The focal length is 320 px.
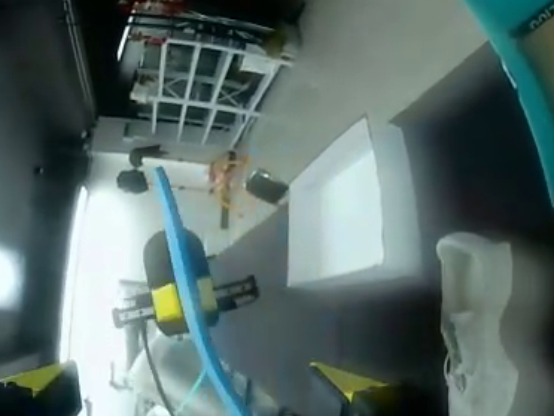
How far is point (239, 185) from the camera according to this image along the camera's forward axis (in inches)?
195.90

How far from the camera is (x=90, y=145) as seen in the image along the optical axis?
4.619 metres

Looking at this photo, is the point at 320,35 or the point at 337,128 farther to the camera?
the point at 320,35

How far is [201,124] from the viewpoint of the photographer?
17.724ft

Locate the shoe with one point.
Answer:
(474, 334)

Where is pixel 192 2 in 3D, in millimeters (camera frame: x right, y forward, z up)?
(-765, 2953, 2382)

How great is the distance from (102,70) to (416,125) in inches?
226.79

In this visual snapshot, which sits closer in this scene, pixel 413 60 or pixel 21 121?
pixel 413 60

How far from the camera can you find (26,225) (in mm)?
3559

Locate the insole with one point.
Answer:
(224, 392)

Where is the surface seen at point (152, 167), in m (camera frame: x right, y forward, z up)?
(-2.024, 4.910, 0.708)

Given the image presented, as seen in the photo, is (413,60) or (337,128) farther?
(337,128)

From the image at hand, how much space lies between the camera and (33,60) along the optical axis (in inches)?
103.06

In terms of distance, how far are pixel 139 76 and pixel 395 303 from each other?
14.542 ft

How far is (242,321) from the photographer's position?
143.5cm

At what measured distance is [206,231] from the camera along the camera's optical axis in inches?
196.63

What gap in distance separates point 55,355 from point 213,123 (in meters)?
4.633

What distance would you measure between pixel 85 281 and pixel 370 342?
181.60 inches

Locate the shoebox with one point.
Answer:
[536,27]

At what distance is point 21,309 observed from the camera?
11.241ft
